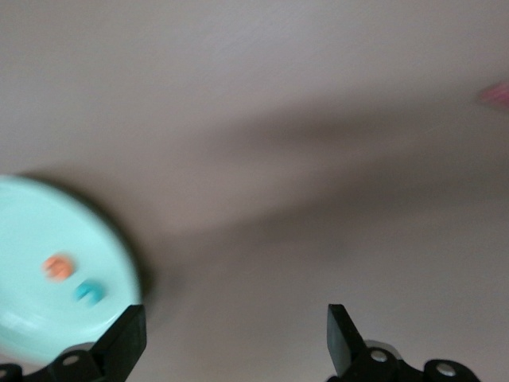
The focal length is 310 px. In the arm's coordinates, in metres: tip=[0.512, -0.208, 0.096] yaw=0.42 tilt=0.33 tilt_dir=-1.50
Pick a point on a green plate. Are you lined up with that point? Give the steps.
Green plate: pixel (44, 223)
Spot straight below the gripper: (258, 222)
Gap right in the image ~ -0.190 m
Gap up in the image ~ -0.004 m
Image right, in the arm's axes = (cos(yaw), sin(yaw)) = (cos(0.42), sin(0.42)) = (0.913, 0.408)
Image up, in the arm's axes = (-sin(yaw), cos(yaw)) = (-0.408, 0.913)
Move = gap right * image right + gap up * image up = -0.190 * (0.913, 0.408) + (-0.004) * (-0.408, 0.913) = (-0.172, -0.081) m
Target = tip + move = (0.512, -0.208) + (-0.172, -0.081) = (0.340, -0.289) m
Length of the move = sqrt((-0.172)**2 + (-0.081)**2) = 0.190 m
Lined up (within 0.02 m)? 0.190 >= 0.02, so no
